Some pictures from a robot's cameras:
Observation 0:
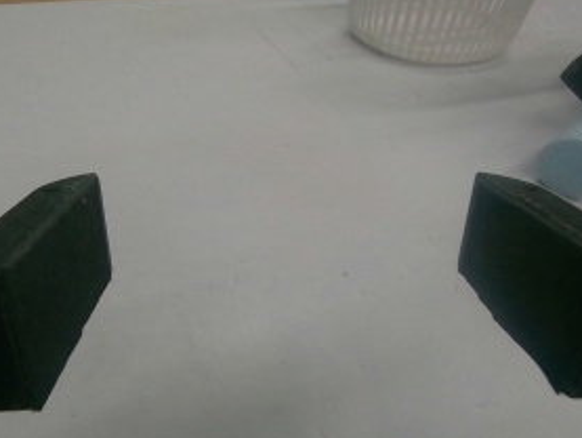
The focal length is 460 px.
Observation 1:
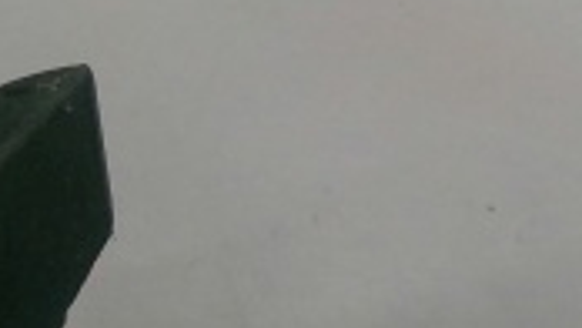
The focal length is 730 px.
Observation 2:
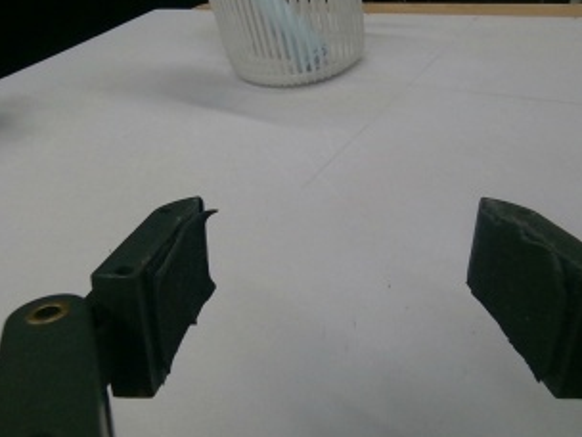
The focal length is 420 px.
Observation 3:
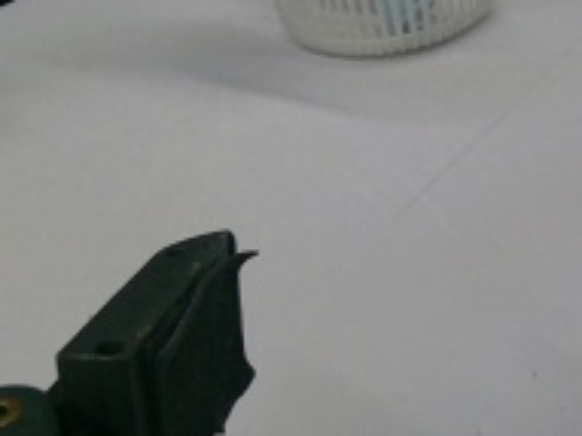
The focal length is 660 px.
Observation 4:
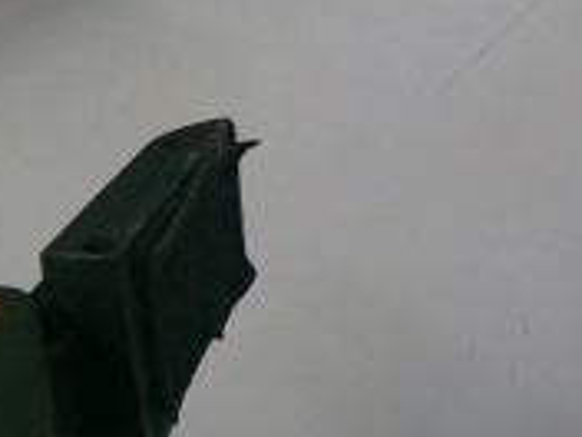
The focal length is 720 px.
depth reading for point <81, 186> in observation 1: 9.7 centimeters.
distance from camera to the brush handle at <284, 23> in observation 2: 30.0 centimeters.
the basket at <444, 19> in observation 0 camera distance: 30.2 centimeters.
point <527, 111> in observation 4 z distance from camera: 21.0 centimeters.
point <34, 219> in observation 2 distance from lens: 26.8 centimeters.
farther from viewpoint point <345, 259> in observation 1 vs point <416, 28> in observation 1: Point <416, 28> in observation 1.
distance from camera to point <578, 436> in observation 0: 14.1 centimeters.
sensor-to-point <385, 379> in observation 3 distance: 17.8 centimeters.
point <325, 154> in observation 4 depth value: 22.3 centimeters.
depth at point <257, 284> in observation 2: 18.9 centimeters.
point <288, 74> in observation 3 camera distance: 35.8 centimeters.
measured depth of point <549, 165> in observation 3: 23.3 centimeters.
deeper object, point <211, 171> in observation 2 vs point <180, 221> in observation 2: Point <211, 171> in observation 2.
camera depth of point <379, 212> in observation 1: 17.3 centimeters.
